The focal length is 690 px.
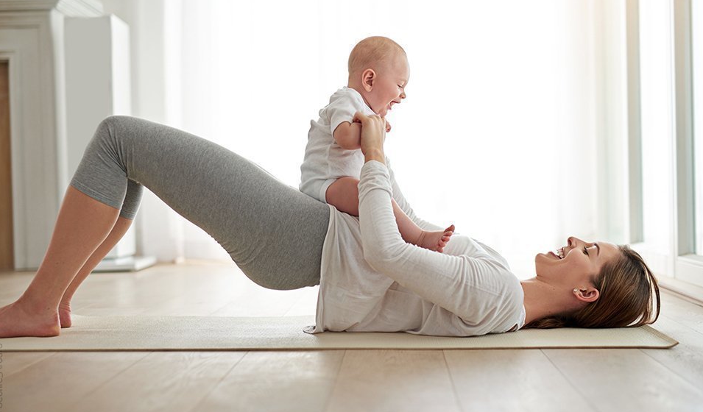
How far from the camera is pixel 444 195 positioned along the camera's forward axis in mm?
4590

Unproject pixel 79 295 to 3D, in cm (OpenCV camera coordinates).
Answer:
(-117, 38, 300)

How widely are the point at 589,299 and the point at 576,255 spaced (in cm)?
12

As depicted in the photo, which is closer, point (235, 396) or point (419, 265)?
point (235, 396)

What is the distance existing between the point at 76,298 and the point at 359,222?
1.67m

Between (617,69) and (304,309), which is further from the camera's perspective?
(617,69)

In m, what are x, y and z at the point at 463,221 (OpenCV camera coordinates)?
(0.74, 0.10, 4.59)

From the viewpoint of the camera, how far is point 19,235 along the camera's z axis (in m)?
4.35

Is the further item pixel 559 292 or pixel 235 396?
pixel 559 292

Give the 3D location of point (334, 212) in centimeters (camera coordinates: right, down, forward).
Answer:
(-4, 2, 182)

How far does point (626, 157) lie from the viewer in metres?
4.20

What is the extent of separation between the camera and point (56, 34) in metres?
4.32

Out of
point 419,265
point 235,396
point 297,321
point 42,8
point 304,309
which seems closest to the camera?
point 235,396

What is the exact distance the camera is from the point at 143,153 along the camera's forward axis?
1770 millimetres

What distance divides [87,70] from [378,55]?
2899mm

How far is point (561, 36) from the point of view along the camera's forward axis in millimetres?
4580

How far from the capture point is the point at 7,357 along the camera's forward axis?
5.45 feet

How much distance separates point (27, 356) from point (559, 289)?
1.36 m

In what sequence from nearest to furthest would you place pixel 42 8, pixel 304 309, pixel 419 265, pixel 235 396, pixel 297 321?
pixel 235 396 < pixel 419 265 < pixel 297 321 < pixel 304 309 < pixel 42 8

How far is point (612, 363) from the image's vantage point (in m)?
1.57

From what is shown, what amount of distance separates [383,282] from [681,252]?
1744 mm

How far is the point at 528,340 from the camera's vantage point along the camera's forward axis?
1.80m

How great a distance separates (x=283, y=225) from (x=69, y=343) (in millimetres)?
629
